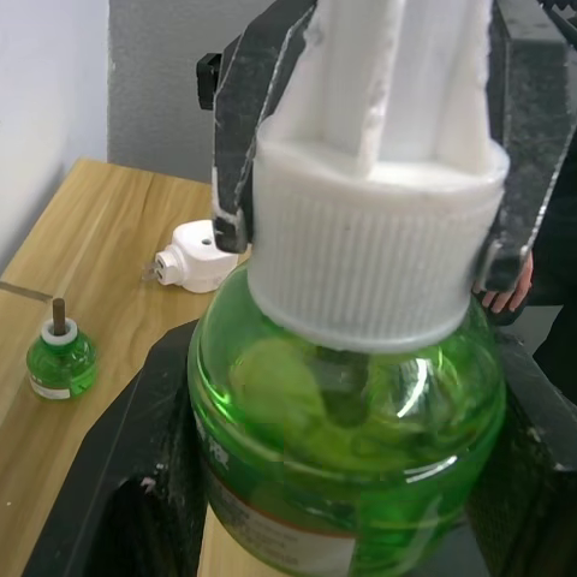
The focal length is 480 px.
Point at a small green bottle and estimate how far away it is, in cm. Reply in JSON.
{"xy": [63, 355], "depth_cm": 29.7}
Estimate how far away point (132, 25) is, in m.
0.633
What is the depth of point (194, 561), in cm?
6.5
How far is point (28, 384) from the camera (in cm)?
31.6
